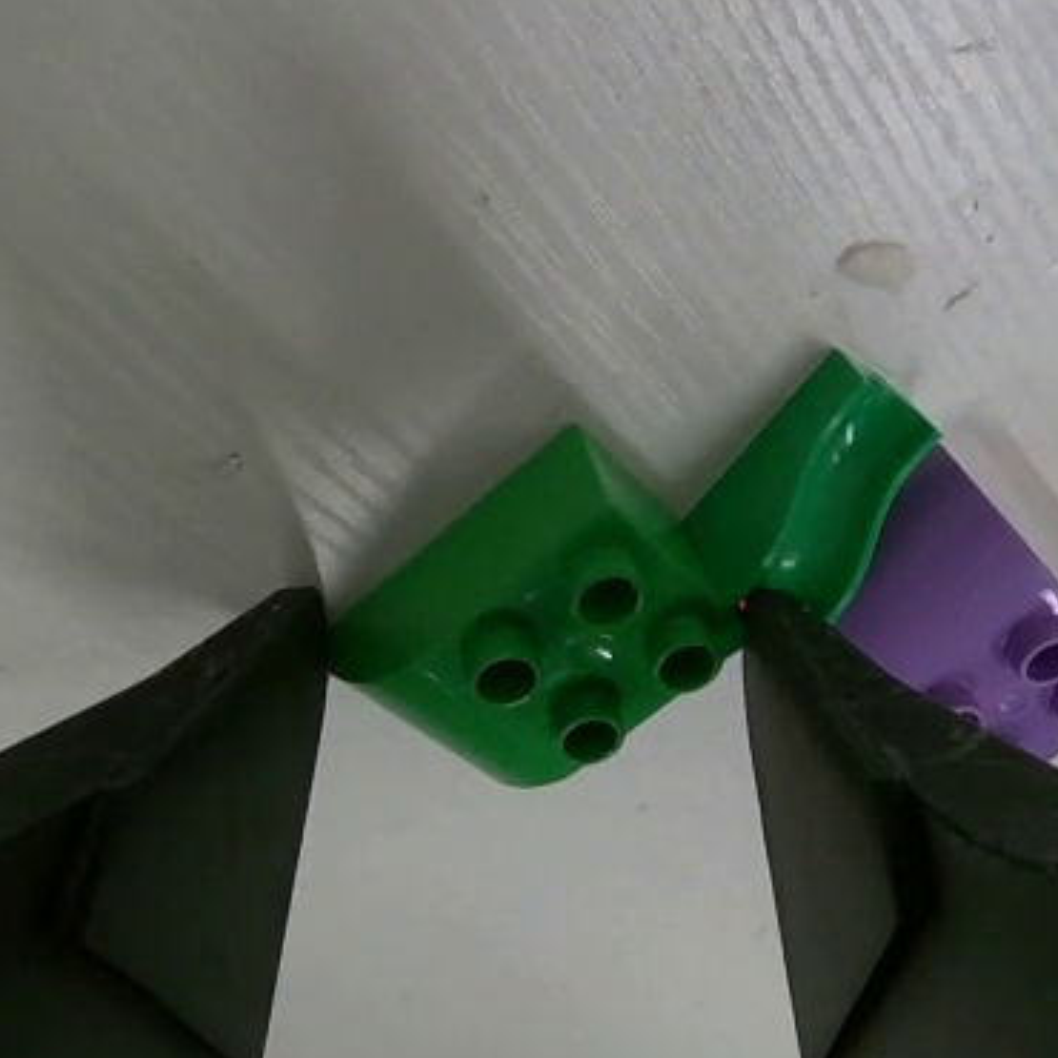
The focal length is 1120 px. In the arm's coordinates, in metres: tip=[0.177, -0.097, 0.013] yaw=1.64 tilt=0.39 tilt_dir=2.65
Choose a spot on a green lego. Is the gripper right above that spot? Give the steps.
Green lego: pixel (790, 518)
Going straight down, the gripper lands at: (530, 612)
Offset right in the picture ~ 0.032 m
Offset up in the picture ~ 0.016 m
Picture right, in the arm's axes = (cos(yaw), sin(yaw)) = (cos(1.64), sin(1.64)) = (-0.069, 0.998)
Picture up, in the arm's axes = (-sin(yaw), cos(yaw)) = (-0.998, -0.069)
Move = offset right * picture right + offset up * picture up = 0.032 * (-0.069, 0.998) + 0.016 * (-0.998, -0.069) = (-0.018, 0.031) m
Goal = tip + move = (0.177, -0.097) + (-0.018, 0.031) = (0.159, -0.066) m
Length of the move = sqrt((-0.018)**2 + 0.031**2) = 0.036 m
Lined up (within 0.02 m)? 0.036 >= 0.02, so no
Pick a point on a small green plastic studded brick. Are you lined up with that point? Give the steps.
Small green plastic studded brick: pixel (556, 616)
Going straight down, the gripper lands at: (530, 612)
Offset right in the picture ~ 0.001 m
Offset up in the picture ~ 0.009 m
Picture right, in the arm's axes = (cos(yaw), sin(yaw)) = (cos(1.64), sin(1.64)) = (-0.069, 0.998)
Picture up, in the arm's axes = (-sin(yaw), cos(yaw)) = (-0.998, -0.069)
Move = offset right * picture right + offset up * picture up = 0.001 * (-0.069, 0.998) + 0.009 * (-0.998, -0.069) = (-0.009, 0.000) m
Goal = tip + move = (0.177, -0.097) + (-0.009, 0.000) = (0.168, -0.097) m
Length of the move = sqrt((-0.009)**2 + 0.000**2) = 0.009 m
Lined up (within 0.02 m)? 0.009 < 0.02, so yes
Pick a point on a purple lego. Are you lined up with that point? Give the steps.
Purple lego: pixel (962, 616)
Going straight down, the gripper lands at: (530, 612)
Offset right in the picture ~ 0.057 m
Offset up in the picture ~ -0.001 m
Picture right, in the arm's axes = (cos(yaw), sin(yaw)) = (cos(1.64), sin(1.64)) = (-0.069, 0.998)
Picture up, in the arm's axes = (-sin(yaw), cos(yaw)) = (-0.998, -0.069)
Move = offset right * picture right + offset up * picture up = 0.057 * (-0.069, 0.998) + (-0.001) * (-0.998, -0.069) = (-0.003, 0.057) m
Goal = tip + move = (0.177, -0.097) + (-0.003, 0.057) = (0.174, -0.040) m
Length of the move = sqrt((-0.003)**2 + 0.057**2) = 0.057 m
Lined up (within 0.02 m)? 0.057 >= 0.02, so no
